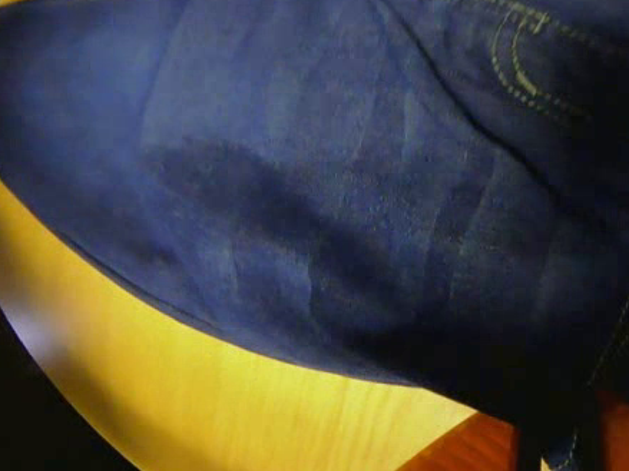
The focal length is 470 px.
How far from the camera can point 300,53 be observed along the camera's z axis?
0.598ft

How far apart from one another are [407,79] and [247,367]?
158mm

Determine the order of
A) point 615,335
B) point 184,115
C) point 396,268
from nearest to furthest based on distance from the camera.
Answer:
point 615,335
point 396,268
point 184,115

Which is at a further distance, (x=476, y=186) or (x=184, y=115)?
(x=184, y=115)

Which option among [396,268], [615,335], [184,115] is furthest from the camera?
[184,115]

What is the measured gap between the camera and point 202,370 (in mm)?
230

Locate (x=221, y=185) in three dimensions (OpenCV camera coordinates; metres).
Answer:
(-0.043, -0.023, 0.204)

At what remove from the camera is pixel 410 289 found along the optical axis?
0.153 m

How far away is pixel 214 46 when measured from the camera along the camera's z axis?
0.208m

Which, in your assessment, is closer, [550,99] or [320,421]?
[550,99]

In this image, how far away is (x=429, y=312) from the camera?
0.487 ft

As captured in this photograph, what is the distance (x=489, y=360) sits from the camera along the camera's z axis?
0.444 feet

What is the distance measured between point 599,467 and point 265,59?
205 mm

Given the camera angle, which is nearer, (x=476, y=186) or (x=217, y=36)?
(x=476, y=186)

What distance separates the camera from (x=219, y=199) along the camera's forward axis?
204 millimetres

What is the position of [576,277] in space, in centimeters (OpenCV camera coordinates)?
(7.8, 1.5, 12.1)

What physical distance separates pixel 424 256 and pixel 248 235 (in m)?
0.079

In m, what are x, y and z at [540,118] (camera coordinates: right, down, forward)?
(0.071, -0.044, 0.130)

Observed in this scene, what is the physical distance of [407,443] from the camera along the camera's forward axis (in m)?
0.170

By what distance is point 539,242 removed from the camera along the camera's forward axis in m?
0.129

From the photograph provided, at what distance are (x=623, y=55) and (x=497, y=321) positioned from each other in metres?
0.110

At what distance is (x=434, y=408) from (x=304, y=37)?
175mm

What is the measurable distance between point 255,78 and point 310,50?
29mm
